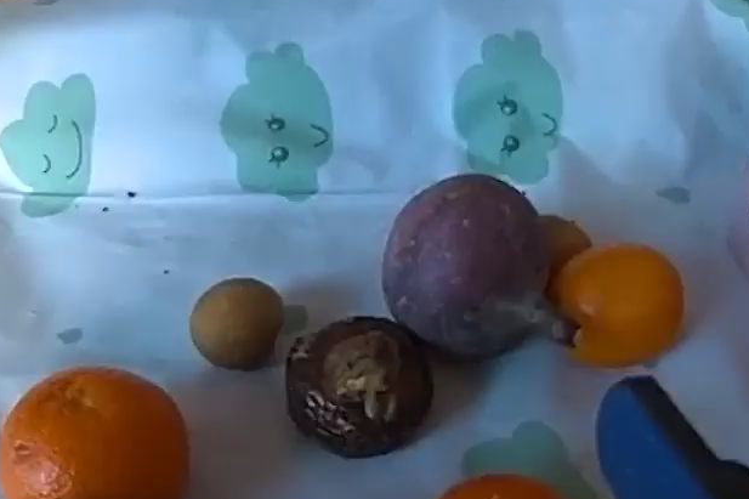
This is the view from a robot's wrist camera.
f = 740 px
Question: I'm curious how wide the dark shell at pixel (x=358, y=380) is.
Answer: 4 cm

